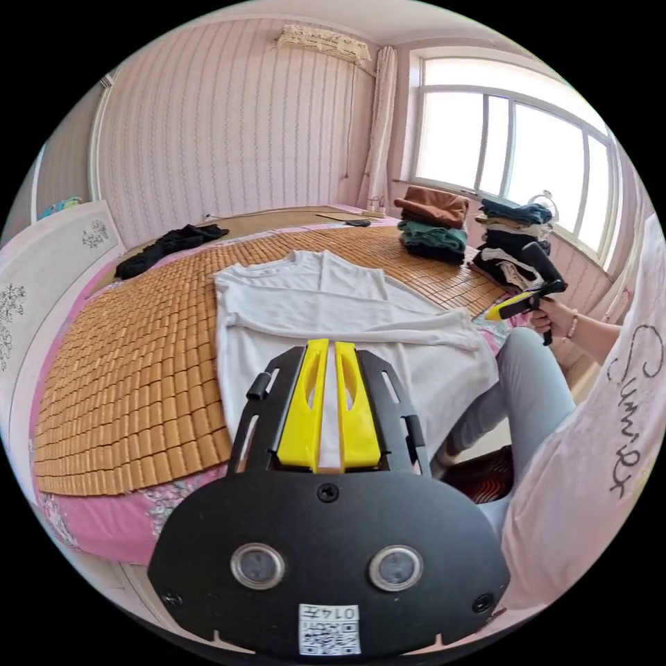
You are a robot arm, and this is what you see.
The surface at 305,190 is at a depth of 1740mm.
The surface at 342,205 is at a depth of 1941mm.
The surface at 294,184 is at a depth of 1642mm.
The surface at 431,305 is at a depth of 432mm.
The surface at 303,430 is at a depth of 69mm.
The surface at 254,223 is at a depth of 1133mm.
